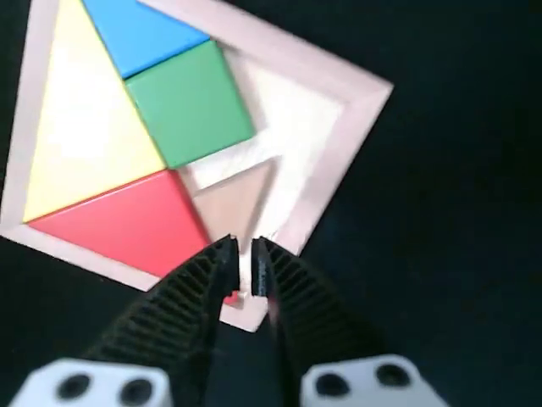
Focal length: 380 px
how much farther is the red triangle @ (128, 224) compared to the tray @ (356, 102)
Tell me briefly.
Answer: The red triangle @ (128, 224) sits 22 millimetres further back.
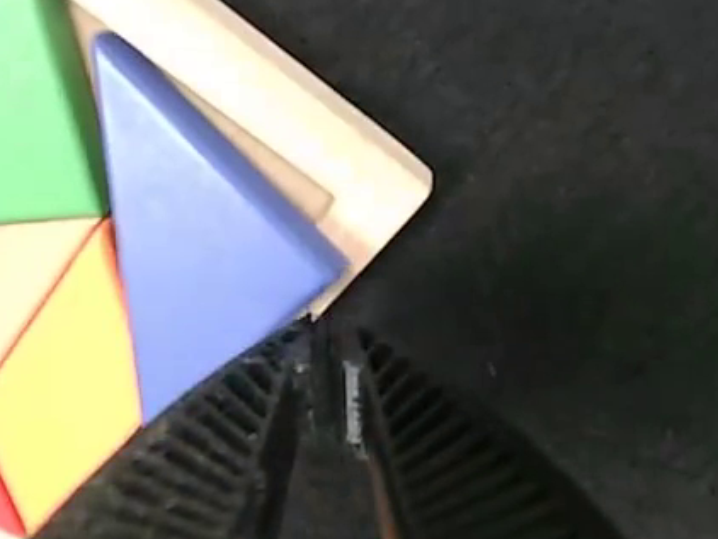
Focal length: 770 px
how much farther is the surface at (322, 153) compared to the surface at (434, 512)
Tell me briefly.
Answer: The surface at (322, 153) sits 26 millimetres further back.
